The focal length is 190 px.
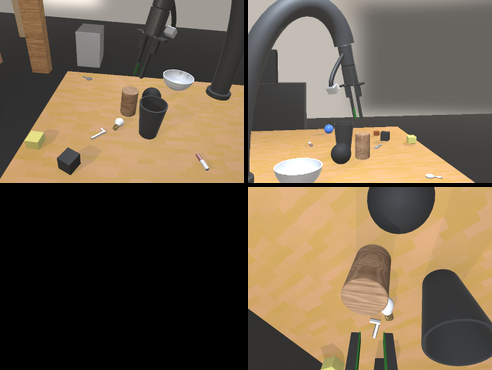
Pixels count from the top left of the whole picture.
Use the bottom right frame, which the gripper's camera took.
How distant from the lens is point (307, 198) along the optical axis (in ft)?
0.747

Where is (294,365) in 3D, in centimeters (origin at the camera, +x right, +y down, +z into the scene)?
(-72.0, 82.7, 176.5)

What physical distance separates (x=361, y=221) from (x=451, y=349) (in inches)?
7.42

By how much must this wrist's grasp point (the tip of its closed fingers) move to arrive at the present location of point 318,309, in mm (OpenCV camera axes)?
(-94, 9, 187)

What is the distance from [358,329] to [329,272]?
131mm

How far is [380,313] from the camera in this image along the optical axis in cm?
32.2

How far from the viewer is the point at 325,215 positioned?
237 mm

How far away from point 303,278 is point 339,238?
3.88 inches

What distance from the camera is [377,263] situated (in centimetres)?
21.2

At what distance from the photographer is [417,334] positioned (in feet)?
1.109

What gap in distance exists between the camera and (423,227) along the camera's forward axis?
0.230 metres

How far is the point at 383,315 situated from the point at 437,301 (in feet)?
0.452

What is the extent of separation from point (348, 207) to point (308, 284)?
146 mm

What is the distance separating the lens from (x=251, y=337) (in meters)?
1.593

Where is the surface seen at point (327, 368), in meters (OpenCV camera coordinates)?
(-0.090, 0.191, 0.395)

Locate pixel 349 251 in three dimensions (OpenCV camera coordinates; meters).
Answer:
(-0.029, -0.038, 0.261)

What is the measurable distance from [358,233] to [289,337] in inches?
11.24

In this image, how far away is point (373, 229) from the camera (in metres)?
0.240

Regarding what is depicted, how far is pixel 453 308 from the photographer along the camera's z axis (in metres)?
0.182
